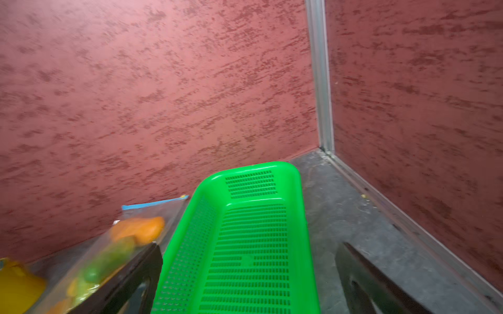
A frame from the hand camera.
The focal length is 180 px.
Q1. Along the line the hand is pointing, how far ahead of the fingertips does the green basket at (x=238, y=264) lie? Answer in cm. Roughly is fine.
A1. 17 cm or so.

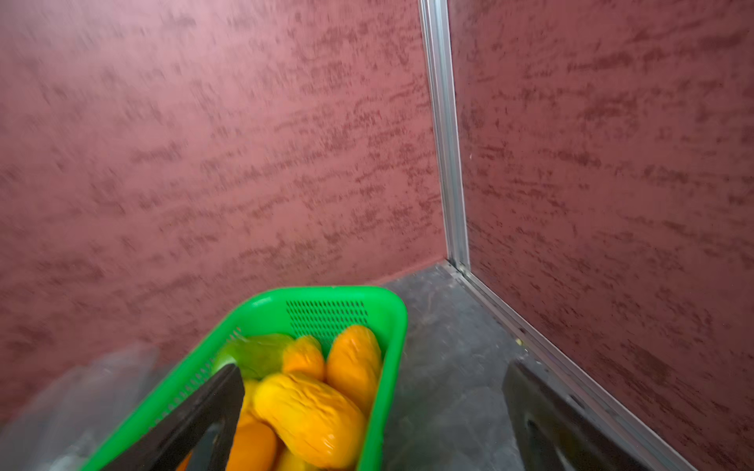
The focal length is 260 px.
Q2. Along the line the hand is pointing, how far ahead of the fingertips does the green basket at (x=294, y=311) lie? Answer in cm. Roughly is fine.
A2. 25 cm or so.

